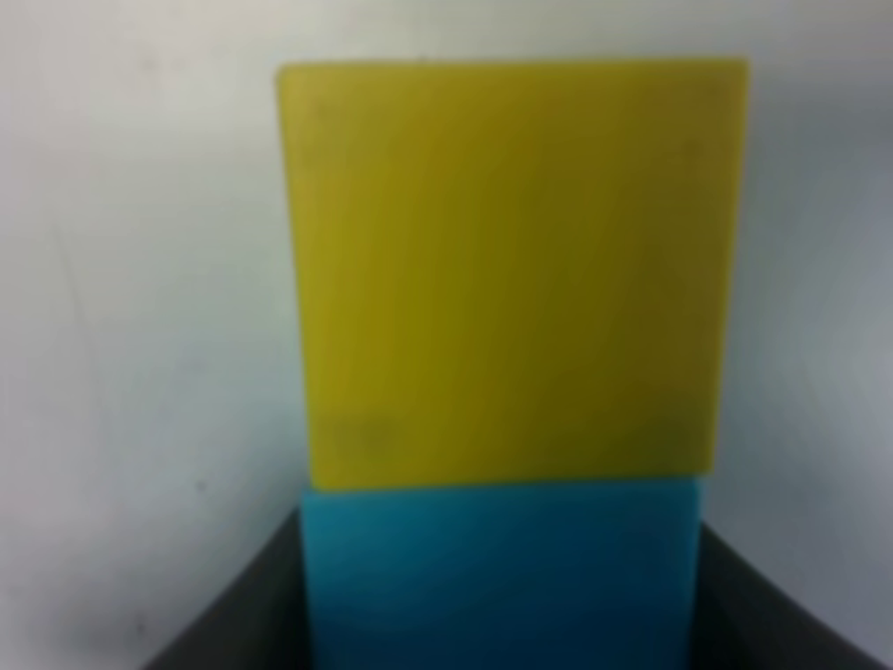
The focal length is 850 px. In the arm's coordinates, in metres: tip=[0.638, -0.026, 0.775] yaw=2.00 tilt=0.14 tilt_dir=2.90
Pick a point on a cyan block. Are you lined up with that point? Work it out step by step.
Cyan block: pixel (501, 575)
Where the gripper would land: (466, 547)
Error right in the picture ≈ 0.001 m
Error up in the picture ≈ 0.009 m (measured parallel to the ground, though from here the point appears below the landing spot)
Picture right, in the arm's axes = (cos(yaw), sin(yaw)) = (cos(2.00), sin(2.00)) = (-0.416, 0.909)
Picture up, in the arm's axes = (-sin(yaw), cos(yaw)) = (-0.909, -0.416)
Move = error right × picture right + error up × picture up = 0.001 × (-0.416, 0.909) + 0.009 × (-0.909, -0.416) = (-0.009, -0.003) m
Target = tip + move = (0.638, -0.026) + (-0.009, -0.003) = (0.629, -0.029) m
Distance to move = √((-0.009)² + (-0.003)²) = 0.009 m
Lined up (within 0.02 m)? 0.009 < 0.02, so yes
